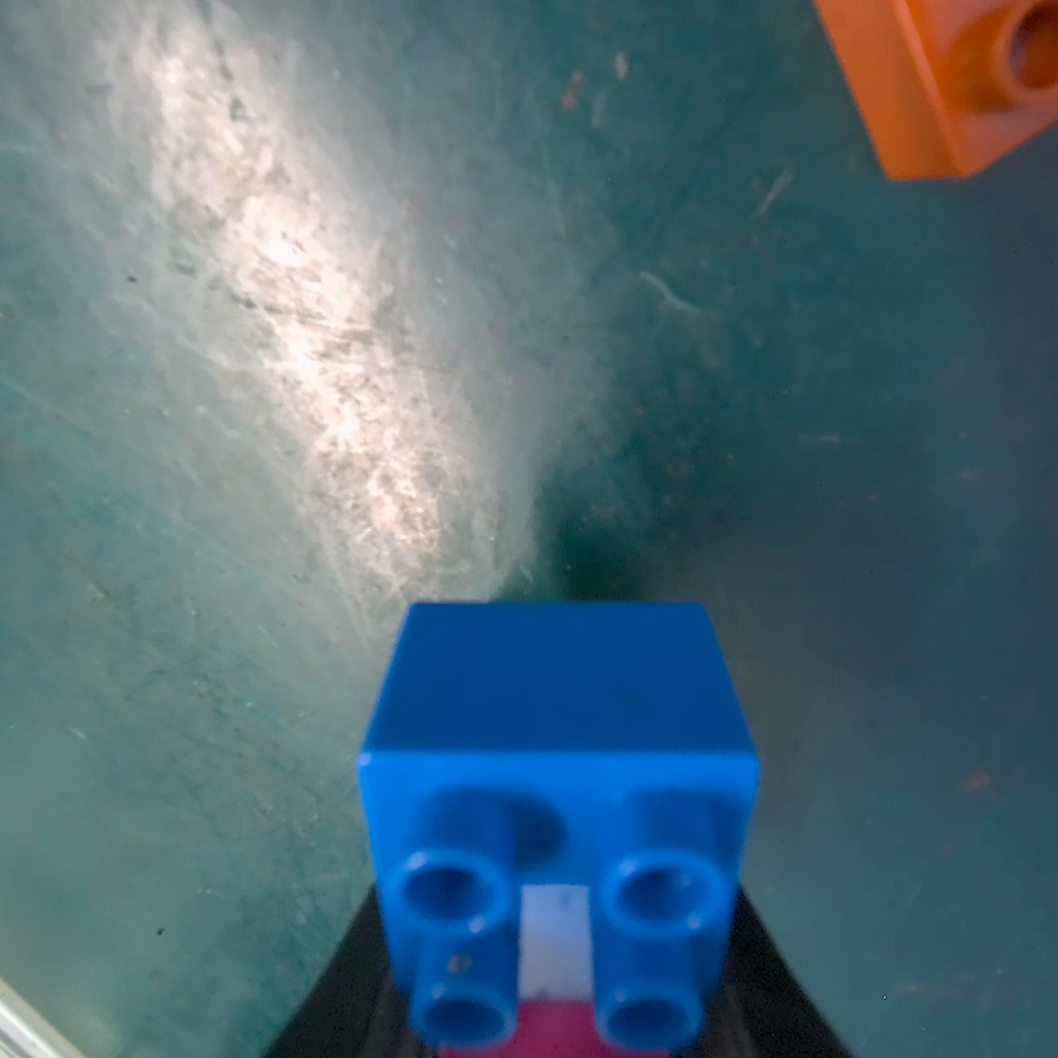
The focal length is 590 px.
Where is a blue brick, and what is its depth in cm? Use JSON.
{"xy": [555, 762], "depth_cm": 6.1}
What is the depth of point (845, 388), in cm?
9.3
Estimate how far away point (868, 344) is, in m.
0.09
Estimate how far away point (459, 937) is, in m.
0.06
